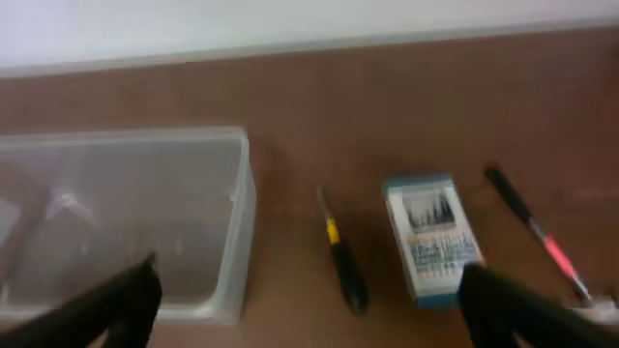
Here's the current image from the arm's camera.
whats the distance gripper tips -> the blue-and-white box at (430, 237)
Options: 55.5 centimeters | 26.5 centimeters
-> 26.5 centimeters
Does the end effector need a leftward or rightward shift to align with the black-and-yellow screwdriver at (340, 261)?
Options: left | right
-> right
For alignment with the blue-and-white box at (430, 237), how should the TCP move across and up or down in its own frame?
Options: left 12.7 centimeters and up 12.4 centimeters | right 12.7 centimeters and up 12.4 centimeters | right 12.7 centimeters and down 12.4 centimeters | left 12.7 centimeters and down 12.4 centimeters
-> right 12.7 centimeters and down 12.4 centimeters
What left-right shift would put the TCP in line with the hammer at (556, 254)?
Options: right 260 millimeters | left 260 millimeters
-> right 260 millimeters
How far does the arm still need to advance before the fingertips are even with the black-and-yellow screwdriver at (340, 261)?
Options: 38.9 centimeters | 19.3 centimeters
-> 19.3 centimeters
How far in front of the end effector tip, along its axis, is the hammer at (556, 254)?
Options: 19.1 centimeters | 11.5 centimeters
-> 19.1 centimeters
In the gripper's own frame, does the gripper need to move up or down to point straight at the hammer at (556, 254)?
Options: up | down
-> down
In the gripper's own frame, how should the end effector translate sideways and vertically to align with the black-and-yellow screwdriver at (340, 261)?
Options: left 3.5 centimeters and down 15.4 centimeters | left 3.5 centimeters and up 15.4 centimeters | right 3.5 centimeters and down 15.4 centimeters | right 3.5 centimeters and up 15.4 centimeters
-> right 3.5 centimeters and down 15.4 centimeters
